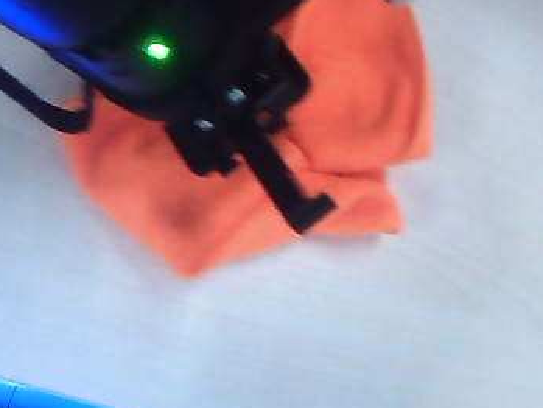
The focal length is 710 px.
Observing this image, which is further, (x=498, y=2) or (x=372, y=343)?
(x=498, y=2)

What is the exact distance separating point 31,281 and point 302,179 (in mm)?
134

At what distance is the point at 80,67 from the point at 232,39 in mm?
47

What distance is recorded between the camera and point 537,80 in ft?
1.326

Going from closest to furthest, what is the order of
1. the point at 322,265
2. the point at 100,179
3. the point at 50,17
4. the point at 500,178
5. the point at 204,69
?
the point at 50,17
the point at 204,69
the point at 100,179
the point at 322,265
the point at 500,178

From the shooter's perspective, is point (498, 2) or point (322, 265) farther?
point (498, 2)

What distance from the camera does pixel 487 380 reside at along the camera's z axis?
1.217ft

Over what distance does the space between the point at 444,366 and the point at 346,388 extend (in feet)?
0.181

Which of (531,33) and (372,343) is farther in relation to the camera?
(531,33)

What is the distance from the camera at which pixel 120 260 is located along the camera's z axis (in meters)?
0.337

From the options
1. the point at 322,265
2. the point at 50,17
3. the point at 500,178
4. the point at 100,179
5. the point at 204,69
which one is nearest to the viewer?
the point at 50,17

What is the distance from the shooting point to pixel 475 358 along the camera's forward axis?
37.1cm

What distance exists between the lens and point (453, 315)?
0.372 m

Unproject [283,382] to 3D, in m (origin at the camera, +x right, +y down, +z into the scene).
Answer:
(0.006, 0.088, 0.346)

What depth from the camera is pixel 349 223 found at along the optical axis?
345mm

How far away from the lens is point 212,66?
227 millimetres

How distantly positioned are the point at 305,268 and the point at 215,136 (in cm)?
11.9

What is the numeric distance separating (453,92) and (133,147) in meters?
0.179

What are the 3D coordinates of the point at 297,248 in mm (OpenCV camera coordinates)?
(13, 23, 357)

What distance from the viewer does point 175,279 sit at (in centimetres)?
34.2

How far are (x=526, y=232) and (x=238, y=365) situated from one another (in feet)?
0.577

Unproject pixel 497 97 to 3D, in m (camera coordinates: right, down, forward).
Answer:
(0.127, -0.060, 0.397)

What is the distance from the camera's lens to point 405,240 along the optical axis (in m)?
0.372
